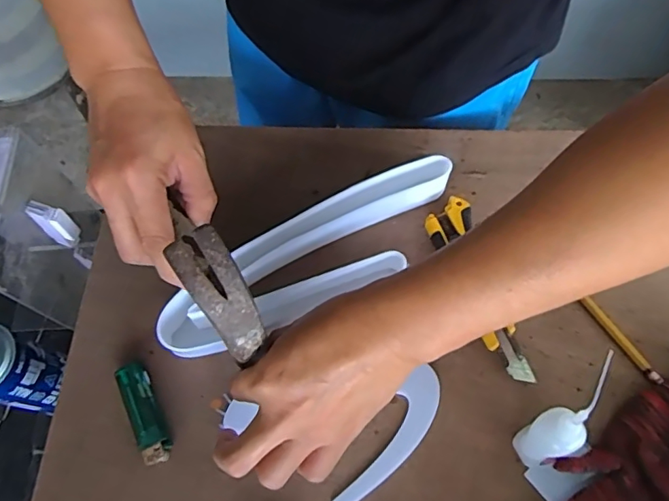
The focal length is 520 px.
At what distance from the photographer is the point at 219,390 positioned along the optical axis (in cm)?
42.4

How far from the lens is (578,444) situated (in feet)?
1.128

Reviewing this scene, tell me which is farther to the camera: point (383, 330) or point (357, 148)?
point (357, 148)

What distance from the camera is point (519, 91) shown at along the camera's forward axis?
1.835ft

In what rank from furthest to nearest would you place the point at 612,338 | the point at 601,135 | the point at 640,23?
the point at 640,23 → the point at 612,338 → the point at 601,135

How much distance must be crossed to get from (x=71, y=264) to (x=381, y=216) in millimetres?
356

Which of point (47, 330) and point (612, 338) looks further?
point (47, 330)

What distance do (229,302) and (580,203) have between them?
0.199 meters

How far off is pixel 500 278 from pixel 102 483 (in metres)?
0.331

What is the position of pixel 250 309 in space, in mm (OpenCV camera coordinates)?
(-52, 36, 318)

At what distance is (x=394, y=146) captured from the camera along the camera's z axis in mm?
507

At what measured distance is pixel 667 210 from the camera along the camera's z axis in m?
0.239

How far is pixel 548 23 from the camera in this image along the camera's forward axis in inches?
18.54

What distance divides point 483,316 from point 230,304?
5.85 inches

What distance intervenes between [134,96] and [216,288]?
0.493 ft

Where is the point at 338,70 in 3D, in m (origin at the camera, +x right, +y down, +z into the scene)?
(0.004, -0.187, 0.534)

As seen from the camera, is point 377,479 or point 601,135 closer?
point 601,135

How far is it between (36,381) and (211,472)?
0.234m

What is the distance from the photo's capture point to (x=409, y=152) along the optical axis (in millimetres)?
507

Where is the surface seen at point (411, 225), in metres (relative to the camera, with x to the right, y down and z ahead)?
(0.070, -0.023, 0.474)

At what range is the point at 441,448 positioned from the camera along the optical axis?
0.397 metres

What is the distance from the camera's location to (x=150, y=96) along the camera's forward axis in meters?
0.355

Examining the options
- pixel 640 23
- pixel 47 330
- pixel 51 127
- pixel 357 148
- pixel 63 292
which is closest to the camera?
pixel 357 148
